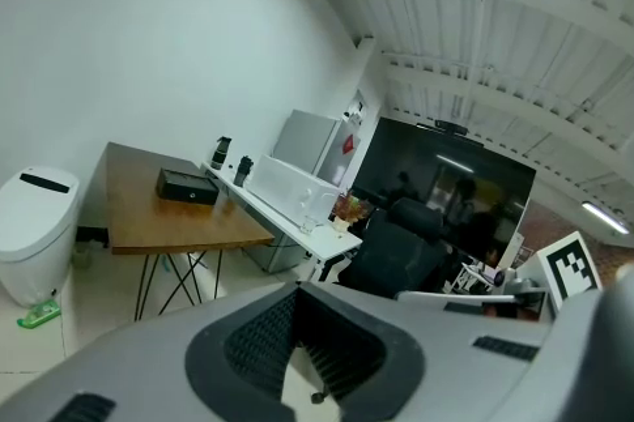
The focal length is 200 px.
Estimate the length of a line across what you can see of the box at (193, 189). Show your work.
Physical span ≈ 25.4 cm
Edge pixels: (157, 182), (218, 194)
Span in pixels = √((218 − 157)² + (194 − 182)²) = 62 px
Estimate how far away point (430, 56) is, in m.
1.856
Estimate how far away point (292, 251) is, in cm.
181.1
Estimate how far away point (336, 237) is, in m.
1.098
